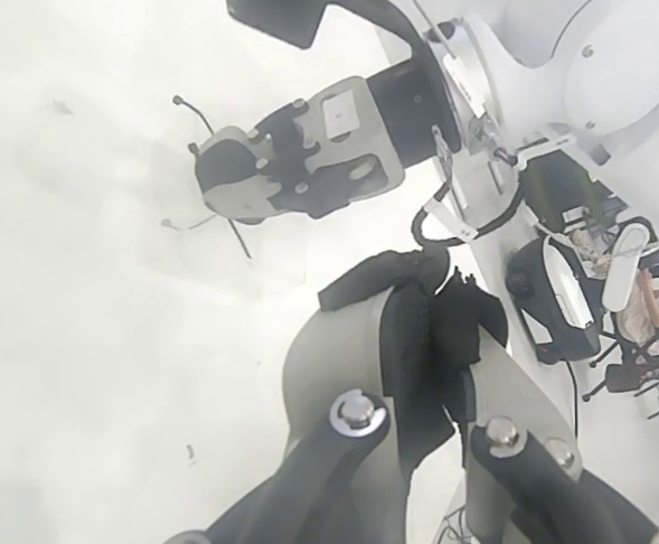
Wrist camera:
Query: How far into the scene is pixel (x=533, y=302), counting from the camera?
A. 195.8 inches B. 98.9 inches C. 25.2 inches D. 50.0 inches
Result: B. 98.9 inches
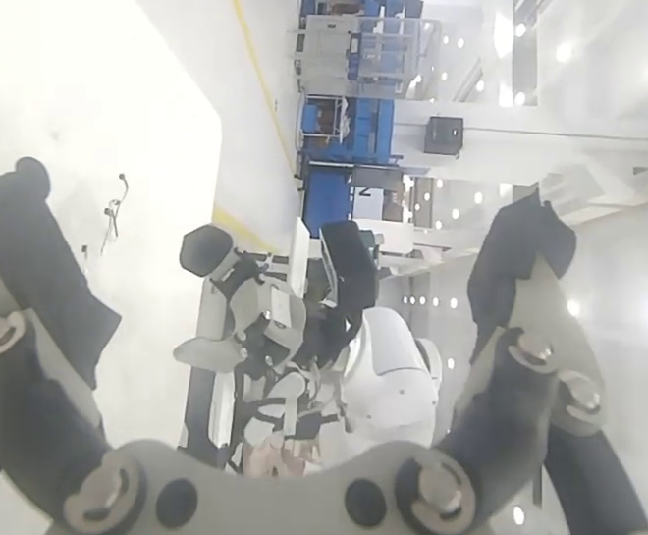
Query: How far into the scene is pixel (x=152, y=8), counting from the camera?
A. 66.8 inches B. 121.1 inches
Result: A. 66.8 inches
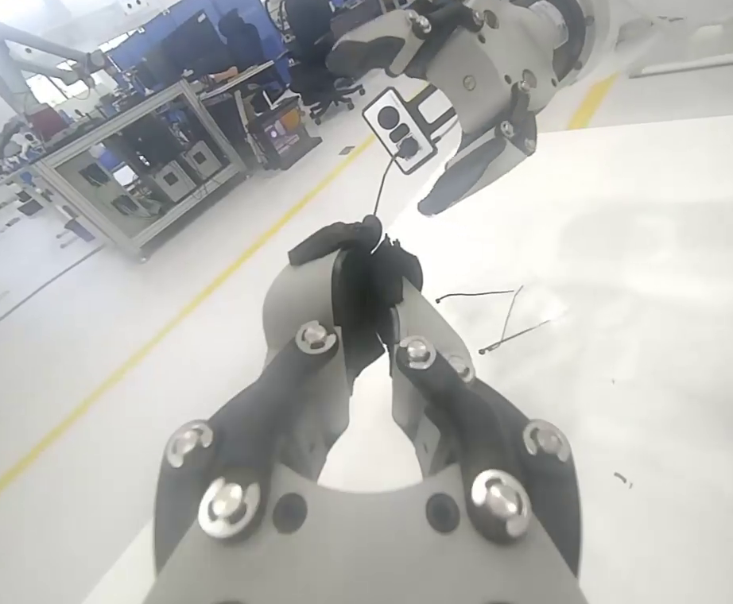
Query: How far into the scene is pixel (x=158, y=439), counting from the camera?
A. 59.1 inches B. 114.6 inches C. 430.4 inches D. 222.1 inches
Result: A. 59.1 inches
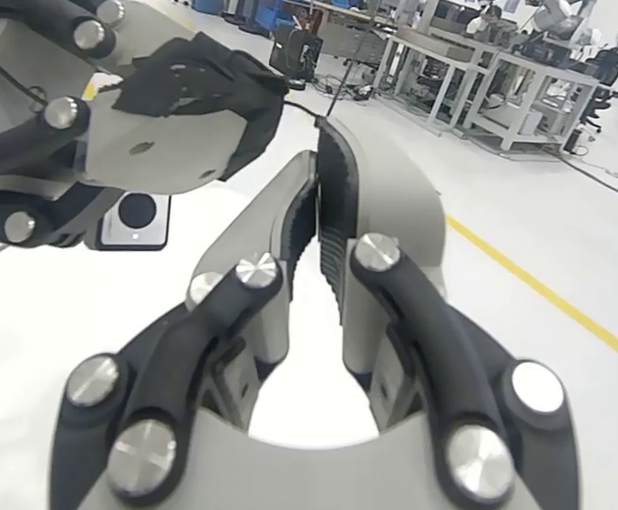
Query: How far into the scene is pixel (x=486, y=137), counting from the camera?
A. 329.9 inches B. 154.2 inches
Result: B. 154.2 inches
